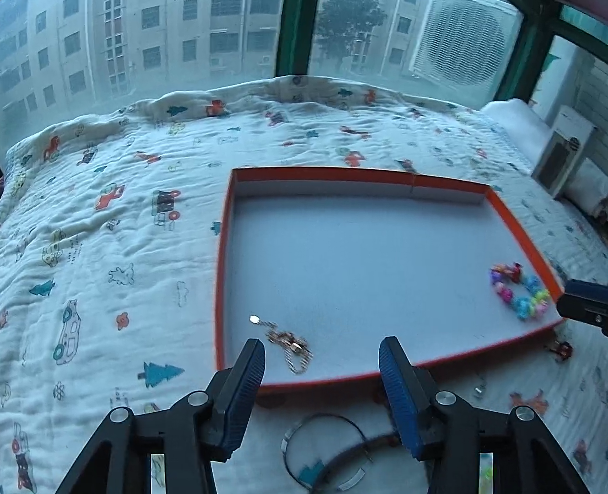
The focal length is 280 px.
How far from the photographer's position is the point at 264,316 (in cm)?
18.4

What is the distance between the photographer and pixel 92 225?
0.737 ft

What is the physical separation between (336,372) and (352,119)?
38.1 cm

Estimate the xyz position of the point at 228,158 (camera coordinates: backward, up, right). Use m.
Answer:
(-0.309, 0.104, -0.088)

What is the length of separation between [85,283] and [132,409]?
120 millimetres

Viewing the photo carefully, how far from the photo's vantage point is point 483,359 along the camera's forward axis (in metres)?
0.170

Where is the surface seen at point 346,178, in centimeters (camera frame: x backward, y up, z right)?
(-27.2, 6.8, 4.1)

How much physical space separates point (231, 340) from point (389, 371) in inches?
4.32

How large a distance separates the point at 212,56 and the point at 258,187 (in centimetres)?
29.4

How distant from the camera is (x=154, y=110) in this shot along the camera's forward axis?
353 millimetres

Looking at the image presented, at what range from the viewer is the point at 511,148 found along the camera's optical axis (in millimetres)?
472

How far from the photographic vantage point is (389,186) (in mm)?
282

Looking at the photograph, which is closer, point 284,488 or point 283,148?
point 284,488

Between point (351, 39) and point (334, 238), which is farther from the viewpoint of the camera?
point (351, 39)

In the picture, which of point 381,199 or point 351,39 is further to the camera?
point 351,39

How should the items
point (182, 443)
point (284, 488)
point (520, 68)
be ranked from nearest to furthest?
point (182, 443), point (284, 488), point (520, 68)

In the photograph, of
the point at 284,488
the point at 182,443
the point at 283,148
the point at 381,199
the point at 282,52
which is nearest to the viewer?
the point at 182,443

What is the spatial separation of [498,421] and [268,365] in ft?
0.440

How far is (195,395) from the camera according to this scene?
0.074 meters

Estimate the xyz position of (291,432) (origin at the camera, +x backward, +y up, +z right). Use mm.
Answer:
(-135, -105, -9)

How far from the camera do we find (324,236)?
0.787ft

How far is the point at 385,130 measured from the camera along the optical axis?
16.04 inches

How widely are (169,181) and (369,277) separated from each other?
225mm
